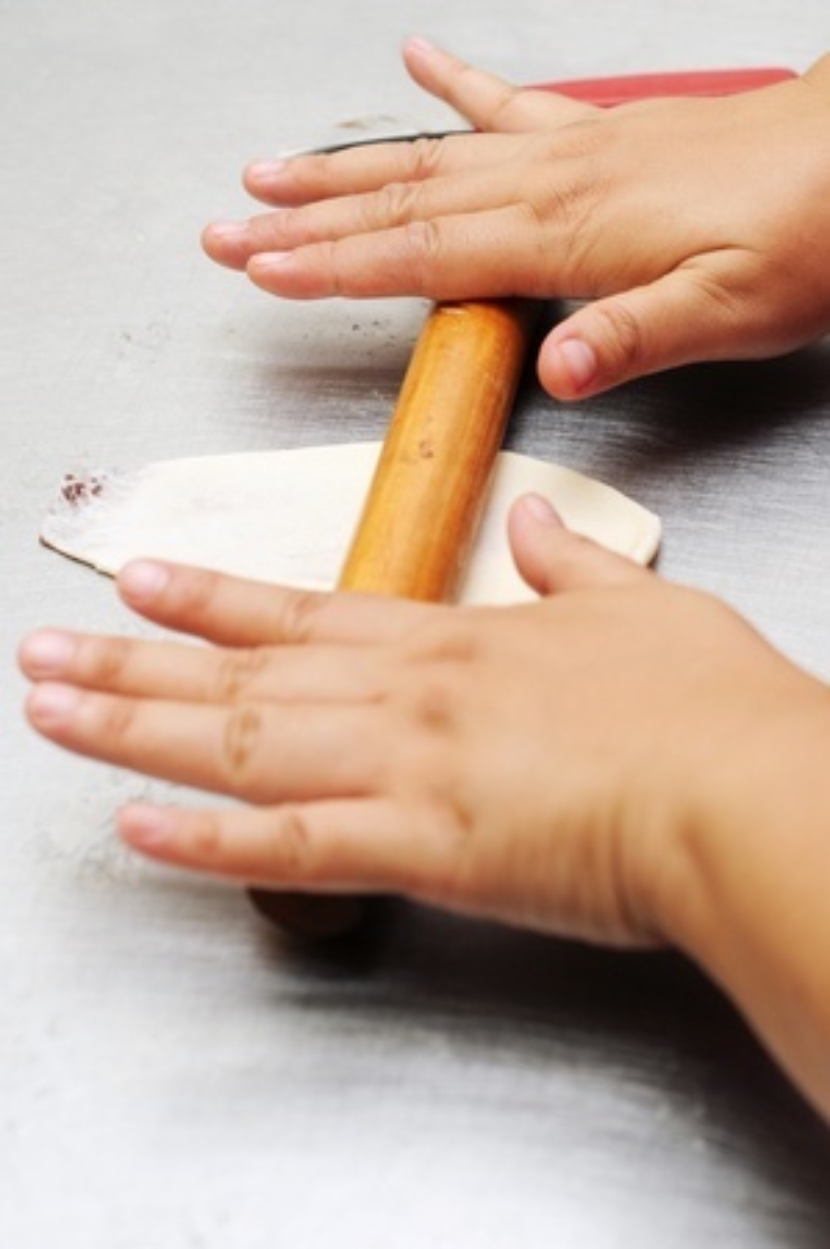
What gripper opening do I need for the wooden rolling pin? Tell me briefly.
Roughly 0.022 m.
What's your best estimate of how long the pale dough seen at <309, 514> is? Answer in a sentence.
I'd say 0.126 m.
